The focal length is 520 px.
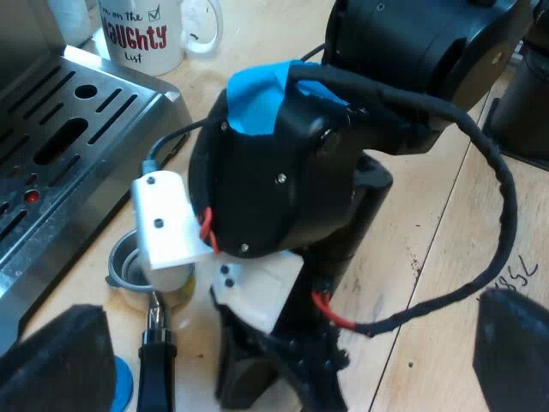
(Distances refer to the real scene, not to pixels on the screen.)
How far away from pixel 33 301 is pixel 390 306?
26.4 cm

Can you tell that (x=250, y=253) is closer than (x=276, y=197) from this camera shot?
No

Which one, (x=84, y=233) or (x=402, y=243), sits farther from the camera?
(x=402, y=243)

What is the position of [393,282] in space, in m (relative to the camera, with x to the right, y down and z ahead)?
(0.091, 0.052, 0.425)

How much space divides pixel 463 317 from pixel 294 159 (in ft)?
0.915

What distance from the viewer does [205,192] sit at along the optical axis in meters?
0.225

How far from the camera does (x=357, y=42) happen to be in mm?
220

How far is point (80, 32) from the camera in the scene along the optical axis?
0.565m

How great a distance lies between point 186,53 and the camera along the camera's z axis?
57.1 centimetres

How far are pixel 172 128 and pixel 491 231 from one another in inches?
11.72

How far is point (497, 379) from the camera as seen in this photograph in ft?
0.361

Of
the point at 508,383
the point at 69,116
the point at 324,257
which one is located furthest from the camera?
the point at 69,116

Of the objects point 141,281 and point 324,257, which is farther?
point 141,281

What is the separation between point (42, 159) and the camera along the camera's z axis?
0.407 metres

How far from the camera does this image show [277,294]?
0.257 m

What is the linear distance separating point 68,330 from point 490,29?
179 millimetres

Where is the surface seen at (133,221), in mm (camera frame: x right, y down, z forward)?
(-126, 2, 443)

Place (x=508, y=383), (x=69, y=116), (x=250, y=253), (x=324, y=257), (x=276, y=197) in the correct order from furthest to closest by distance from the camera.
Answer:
(x=69, y=116) > (x=324, y=257) > (x=250, y=253) > (x=276, y=197) > (x=508, y=383)

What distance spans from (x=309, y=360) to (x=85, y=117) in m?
0.285

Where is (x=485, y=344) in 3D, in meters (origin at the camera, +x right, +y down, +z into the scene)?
(0.045, 0.027, 0.115)

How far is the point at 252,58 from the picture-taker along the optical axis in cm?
58.5

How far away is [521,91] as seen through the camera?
477 mm

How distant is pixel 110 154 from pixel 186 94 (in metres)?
0.158
